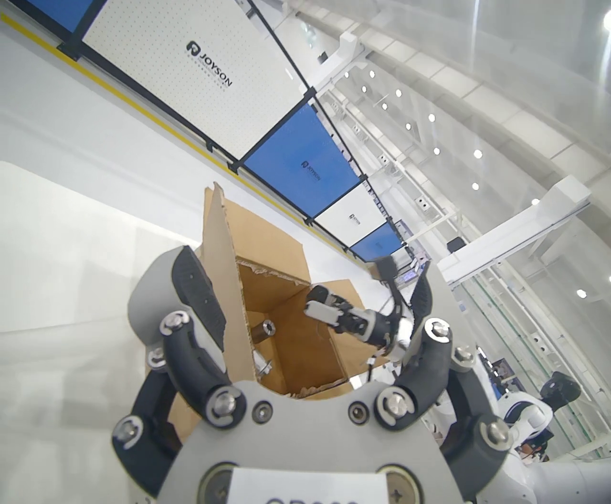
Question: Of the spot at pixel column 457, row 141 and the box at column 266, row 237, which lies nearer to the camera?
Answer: the box at column 266, row 237

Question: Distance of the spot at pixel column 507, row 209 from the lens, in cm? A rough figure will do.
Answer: 562 centimeters

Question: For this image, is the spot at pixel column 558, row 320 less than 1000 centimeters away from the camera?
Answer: yes

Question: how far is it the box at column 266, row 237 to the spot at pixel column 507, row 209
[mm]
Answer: 7314 millimeters

